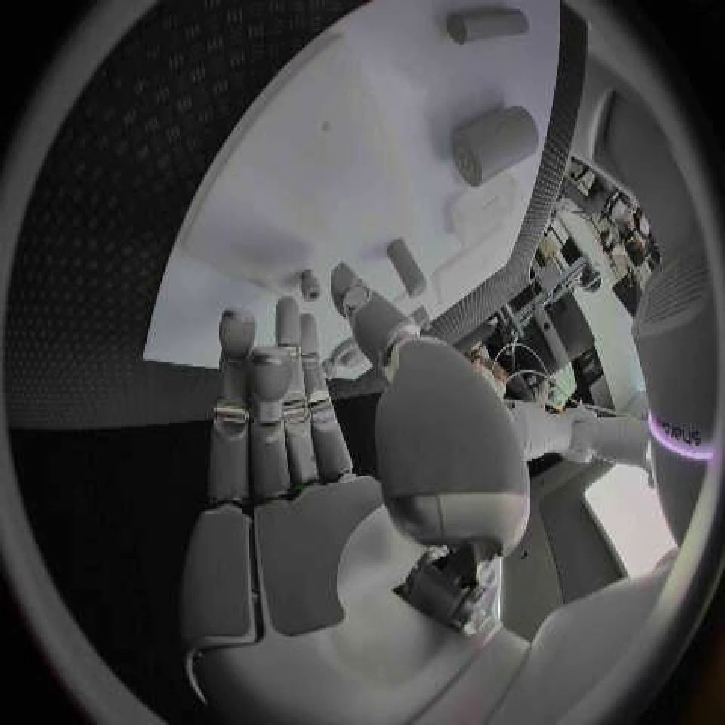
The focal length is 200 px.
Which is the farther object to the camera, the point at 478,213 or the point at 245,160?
the point at 478,213

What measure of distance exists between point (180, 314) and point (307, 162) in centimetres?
12.1

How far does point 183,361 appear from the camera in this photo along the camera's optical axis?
14.8 cm

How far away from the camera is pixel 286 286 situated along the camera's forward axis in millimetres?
139

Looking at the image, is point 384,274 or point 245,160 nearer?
point 245,160

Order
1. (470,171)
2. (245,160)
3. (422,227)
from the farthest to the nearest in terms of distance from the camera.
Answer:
(422,227) → (470,171) → (245,160)

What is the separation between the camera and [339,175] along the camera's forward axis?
3.66 inches

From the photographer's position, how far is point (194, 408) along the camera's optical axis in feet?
0.768

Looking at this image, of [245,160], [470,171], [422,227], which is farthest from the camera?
[422,227]

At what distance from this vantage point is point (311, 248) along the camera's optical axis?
12.4 centimetres

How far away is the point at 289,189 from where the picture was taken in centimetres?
8.7

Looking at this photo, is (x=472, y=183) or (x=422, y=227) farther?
(x=422, y=227)

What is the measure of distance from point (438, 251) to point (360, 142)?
14.5cm

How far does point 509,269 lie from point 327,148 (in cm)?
46.7

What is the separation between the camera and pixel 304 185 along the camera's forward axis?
0.089 metres

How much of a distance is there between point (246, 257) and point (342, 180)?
66 mm

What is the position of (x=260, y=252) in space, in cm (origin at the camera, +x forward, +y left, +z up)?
(10.7, 5.8, 5.2)

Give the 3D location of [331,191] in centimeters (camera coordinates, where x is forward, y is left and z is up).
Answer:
(9.9, 1.4, 7.7)

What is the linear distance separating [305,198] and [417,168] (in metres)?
0.077

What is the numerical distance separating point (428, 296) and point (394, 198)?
174 millimetres

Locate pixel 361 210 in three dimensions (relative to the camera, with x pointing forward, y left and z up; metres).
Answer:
(0.118, -0.003, 0.078)

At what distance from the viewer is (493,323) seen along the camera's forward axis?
1.303 m

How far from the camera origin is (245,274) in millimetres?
113
